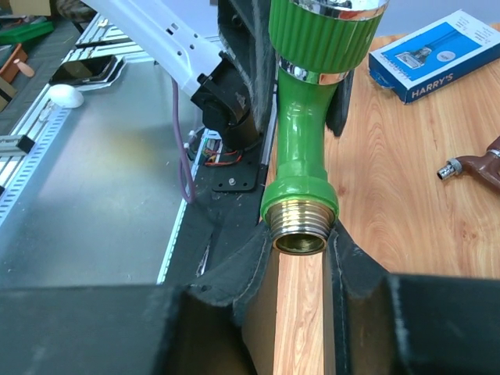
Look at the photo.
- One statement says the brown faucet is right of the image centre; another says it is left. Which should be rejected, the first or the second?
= the second
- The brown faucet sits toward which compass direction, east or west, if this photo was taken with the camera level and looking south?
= west
